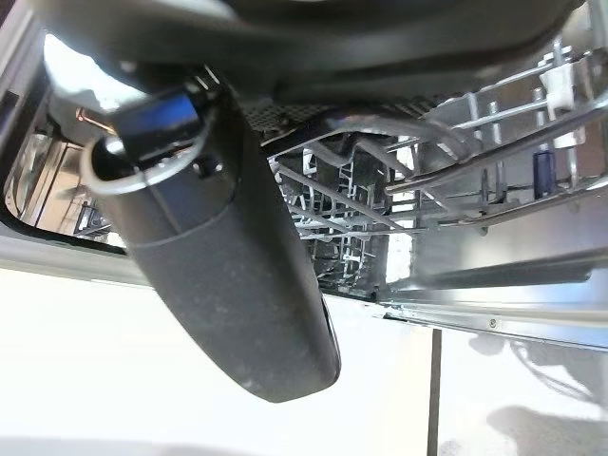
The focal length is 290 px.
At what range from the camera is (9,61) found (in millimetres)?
169

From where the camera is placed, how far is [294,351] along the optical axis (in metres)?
0.07

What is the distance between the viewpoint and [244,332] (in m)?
0.07

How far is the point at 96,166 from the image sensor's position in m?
0.05

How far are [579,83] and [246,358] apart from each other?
241 mm

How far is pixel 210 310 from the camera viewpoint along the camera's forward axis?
63mm

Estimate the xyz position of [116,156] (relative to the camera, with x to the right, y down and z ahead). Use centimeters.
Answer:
(-3.2, -1.4, 4.9)

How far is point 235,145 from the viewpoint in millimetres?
52

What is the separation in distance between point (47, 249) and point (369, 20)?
0.746 ft

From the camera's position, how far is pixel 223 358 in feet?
0.24

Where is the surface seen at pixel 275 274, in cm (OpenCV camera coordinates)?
(-0.6, 0.8, 6.2)

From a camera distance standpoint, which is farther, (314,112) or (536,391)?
(536,391)

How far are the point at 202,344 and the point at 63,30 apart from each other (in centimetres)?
6.3

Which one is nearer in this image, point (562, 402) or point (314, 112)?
point (314, 112)

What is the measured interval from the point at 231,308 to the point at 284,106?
4.5 centimetres

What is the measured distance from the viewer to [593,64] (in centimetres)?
15.9

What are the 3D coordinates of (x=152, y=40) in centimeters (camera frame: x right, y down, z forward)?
(-2.2, -2.9, 4.2)

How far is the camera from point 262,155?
0.195 ft

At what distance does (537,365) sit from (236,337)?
0.77 metres

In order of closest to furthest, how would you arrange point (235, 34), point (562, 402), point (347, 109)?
point (235, 34)
point (347, 109)
point (562, 402)

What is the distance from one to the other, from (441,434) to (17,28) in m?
0.90

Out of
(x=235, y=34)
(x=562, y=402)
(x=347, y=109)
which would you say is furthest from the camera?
(x=562, y=402)

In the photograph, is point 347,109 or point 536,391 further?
point 536,391
